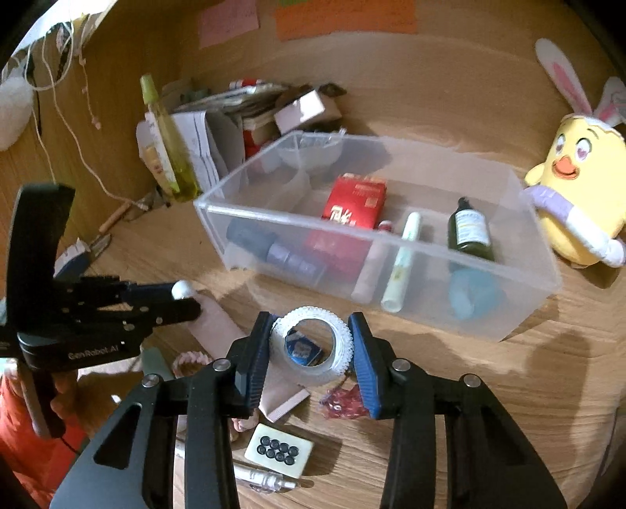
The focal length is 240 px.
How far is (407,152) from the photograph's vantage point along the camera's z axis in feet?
0.71

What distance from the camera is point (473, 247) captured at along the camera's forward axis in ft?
0.50

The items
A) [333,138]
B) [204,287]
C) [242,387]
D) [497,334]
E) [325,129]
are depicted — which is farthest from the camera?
[325,129]

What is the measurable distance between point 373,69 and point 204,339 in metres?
0.37

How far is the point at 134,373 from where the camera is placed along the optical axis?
0.500 feet

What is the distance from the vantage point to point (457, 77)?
20.0 cm

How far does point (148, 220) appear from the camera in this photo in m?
0.33

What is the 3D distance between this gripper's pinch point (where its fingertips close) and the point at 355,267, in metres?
0.05

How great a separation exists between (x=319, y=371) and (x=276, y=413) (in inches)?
2.13

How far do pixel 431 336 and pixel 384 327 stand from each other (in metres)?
0.04

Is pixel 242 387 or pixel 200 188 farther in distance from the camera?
pixel 200 188

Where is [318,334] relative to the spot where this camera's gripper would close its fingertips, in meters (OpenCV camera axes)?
(0.006, 0.016, 0.039)

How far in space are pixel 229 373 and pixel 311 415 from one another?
0.278 ft

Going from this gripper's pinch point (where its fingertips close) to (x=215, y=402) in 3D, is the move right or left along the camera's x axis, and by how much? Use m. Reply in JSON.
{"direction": "left", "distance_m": 0.028}

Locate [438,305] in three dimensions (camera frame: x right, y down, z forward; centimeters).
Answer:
(8.4, 2.9, 13.9)

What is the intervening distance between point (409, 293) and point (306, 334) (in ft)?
0.25

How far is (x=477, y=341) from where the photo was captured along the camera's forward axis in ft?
0.46

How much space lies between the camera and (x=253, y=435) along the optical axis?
10.8 cm

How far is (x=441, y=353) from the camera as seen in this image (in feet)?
0.47

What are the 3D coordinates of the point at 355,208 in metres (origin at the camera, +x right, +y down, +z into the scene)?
(0.046, -0.052, 0.232)

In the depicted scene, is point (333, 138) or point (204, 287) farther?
point (333, 138)

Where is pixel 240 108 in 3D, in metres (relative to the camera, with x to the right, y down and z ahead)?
(-0.086, -0.194, 0.255)

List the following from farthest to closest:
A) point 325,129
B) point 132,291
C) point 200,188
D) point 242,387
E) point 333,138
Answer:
1. point 200,188
2. point 325,129
3. point 333,138
4. point 132,291
5. point 242,387

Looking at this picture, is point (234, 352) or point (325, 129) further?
point (325, 129)

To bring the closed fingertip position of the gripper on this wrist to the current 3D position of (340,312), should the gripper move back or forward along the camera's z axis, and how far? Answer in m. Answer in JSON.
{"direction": "forward", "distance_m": 0.050}

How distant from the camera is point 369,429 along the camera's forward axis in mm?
116

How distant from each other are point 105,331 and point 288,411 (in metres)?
0.12
